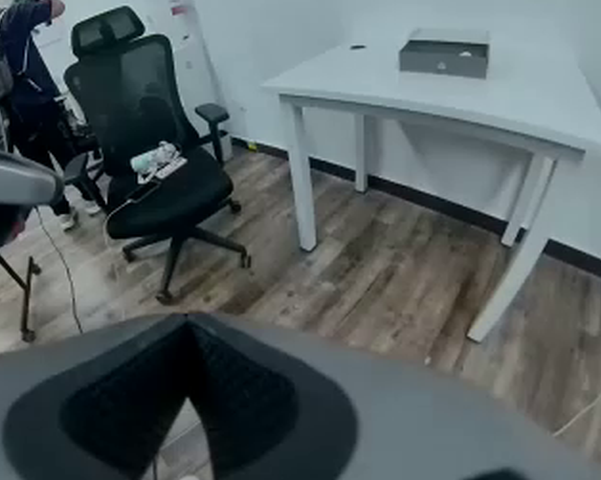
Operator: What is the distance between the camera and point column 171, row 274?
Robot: I'd say 1111 millimeters.
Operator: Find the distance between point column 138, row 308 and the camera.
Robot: About 1082 millimeters.
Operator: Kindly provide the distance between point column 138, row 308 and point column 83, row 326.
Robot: Roughly 272 millimeters.
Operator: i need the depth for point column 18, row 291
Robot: Point column 18, row 291 sits about 1081 millimeters away.
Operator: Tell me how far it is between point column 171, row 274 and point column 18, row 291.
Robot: Roughly 961 millimeters in a straight line.
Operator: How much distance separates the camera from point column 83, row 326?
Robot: I'd say 1011 millimeters.
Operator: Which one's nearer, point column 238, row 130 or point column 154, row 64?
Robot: Point column 154, row 64 is nearer.
